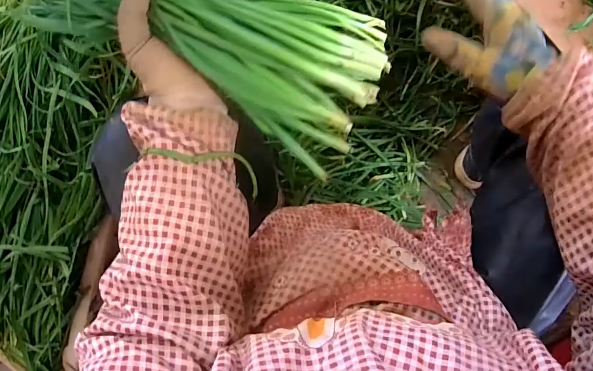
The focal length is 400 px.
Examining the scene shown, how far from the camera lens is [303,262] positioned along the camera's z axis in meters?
0.359

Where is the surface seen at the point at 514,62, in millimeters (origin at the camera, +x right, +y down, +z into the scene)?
(168, -90, 265)

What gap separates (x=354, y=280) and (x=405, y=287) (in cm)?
4.5

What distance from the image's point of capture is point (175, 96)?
31.4cm

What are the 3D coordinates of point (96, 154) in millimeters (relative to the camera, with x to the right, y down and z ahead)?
(-213, -30, 392)

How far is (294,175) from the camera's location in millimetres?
800

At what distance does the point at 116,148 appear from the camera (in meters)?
0.382

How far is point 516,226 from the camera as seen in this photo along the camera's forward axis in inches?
14.90

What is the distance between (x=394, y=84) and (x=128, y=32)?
1.973 ft

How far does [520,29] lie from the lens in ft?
0.872

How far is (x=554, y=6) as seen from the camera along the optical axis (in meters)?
0.380

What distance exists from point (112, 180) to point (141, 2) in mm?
184

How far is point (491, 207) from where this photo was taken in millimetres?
406

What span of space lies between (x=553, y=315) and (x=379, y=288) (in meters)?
0.212

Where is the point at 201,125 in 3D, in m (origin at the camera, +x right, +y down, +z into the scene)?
(-0.073, -0.046, 0.305)

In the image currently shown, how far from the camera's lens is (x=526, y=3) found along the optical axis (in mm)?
382

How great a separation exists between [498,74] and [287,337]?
24.9 centimetres

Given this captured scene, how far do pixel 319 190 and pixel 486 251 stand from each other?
17.32 inches
